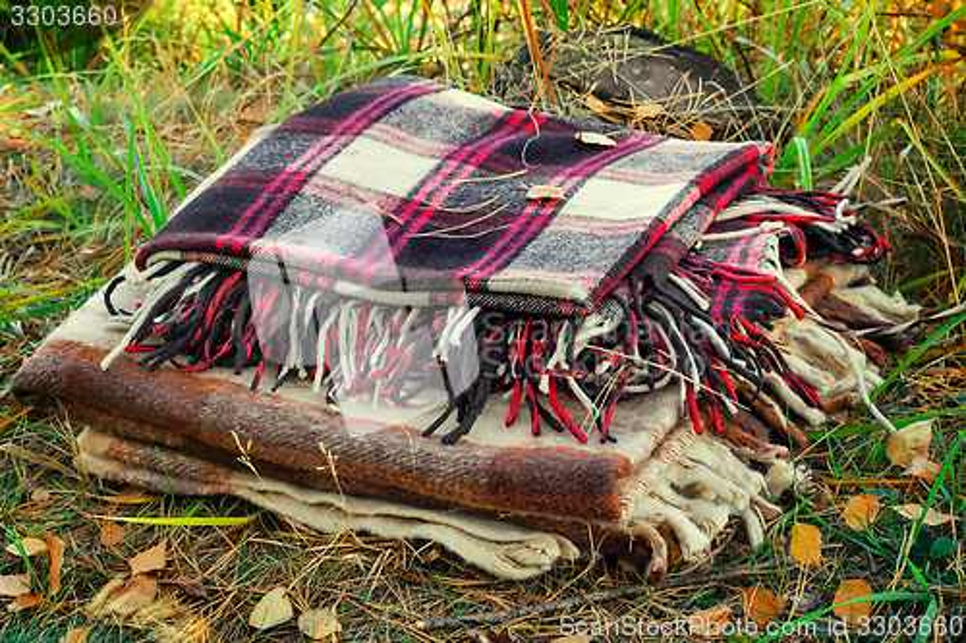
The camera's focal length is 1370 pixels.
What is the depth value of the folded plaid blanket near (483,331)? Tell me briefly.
Roughly 90.0 cm from the viewpoint.
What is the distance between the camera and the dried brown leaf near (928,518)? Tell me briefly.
Somewhere near 88.0 cm.
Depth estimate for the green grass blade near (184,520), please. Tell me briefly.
Depth: 91.5 cm.
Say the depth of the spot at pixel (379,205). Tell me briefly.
Roughly 101.0 cm from the viewpoint.
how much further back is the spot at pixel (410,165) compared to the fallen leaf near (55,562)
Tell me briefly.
15.2 cm farther.
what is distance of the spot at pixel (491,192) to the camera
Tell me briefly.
Roughly 102.8 cm.
